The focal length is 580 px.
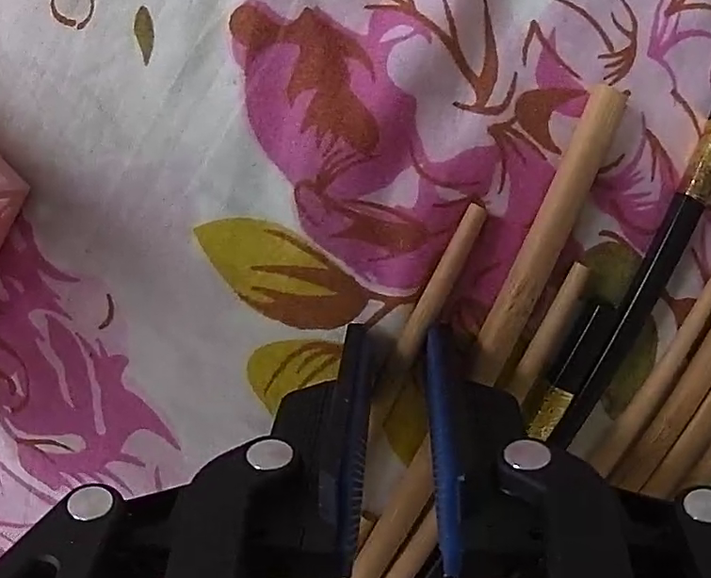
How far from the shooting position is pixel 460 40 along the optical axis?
0.114 metres

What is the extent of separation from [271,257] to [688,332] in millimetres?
99

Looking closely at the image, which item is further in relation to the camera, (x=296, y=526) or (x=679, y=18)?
(x=679, y=18)

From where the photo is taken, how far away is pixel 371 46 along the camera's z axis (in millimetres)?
116

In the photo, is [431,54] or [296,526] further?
[431,54]

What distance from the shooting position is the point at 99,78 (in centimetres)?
12.2

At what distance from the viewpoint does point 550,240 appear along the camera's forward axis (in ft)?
0.389

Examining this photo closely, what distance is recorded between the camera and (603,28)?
11.2cm

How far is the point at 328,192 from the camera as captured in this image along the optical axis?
0.404 feet

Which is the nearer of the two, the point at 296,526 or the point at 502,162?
the point at 296,526

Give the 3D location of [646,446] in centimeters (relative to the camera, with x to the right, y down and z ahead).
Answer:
(7.1, 4.2, 12.9)

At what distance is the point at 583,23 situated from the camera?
0.112 meters

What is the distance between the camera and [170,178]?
125 millimetres

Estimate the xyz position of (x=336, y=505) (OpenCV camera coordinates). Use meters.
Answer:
(-0.003, 0.030, 0.076)

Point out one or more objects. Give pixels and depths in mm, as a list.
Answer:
- black chopstick [696,208]: 115 mm
- single wooden chopstick [446,270]: 124 mm

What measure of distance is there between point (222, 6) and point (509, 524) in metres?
0.116

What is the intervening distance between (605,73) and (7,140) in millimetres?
147

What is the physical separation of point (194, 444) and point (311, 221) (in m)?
0.063
